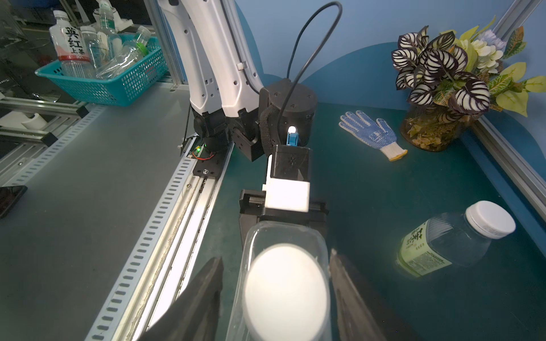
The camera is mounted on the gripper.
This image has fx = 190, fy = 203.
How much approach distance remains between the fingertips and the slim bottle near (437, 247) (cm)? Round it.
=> 14 cm
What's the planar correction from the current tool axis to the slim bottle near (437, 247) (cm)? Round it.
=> 24 cm to the right; 15 cm down
